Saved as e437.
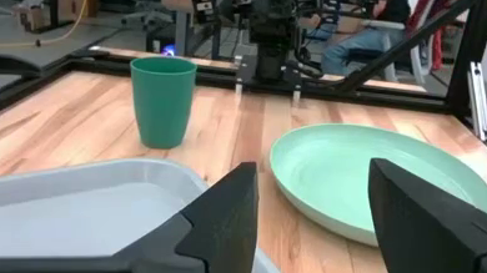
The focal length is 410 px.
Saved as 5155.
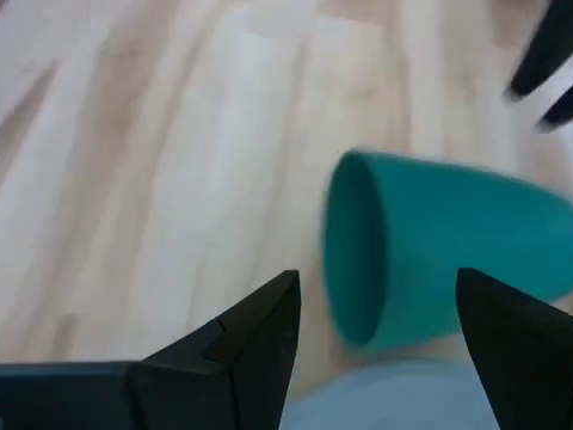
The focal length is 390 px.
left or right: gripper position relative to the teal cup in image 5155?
Left
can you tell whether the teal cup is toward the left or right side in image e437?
Left
